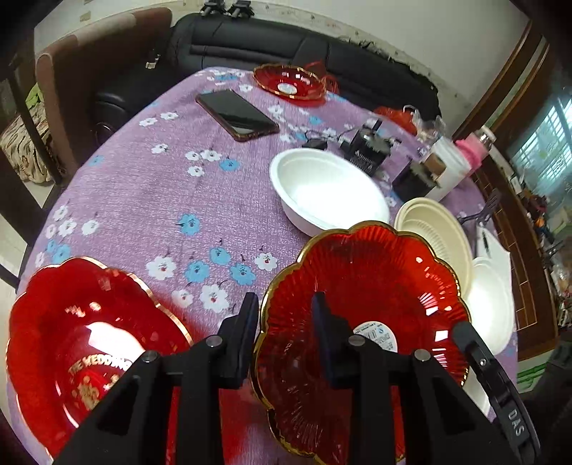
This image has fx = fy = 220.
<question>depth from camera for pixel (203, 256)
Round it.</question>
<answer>19cm.</answer>
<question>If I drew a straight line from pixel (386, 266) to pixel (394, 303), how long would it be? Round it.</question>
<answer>3cm.</answer>
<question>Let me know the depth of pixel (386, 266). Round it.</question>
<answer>15cm.</answer>
